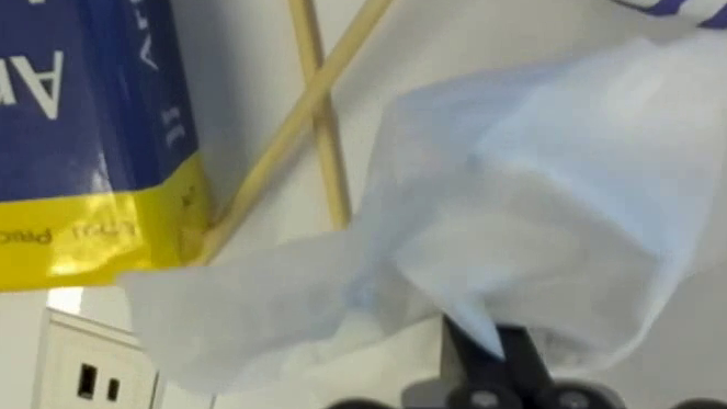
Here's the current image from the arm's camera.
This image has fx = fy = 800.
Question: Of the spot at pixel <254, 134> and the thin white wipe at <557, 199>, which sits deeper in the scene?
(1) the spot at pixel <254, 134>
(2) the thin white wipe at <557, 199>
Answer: (1) the spot at pixel <254, 134>

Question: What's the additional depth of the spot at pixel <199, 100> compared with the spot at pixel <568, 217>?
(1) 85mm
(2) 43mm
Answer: (1) 85mm

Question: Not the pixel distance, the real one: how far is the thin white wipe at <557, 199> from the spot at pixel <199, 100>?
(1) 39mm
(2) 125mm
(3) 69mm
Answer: (2) 125mm

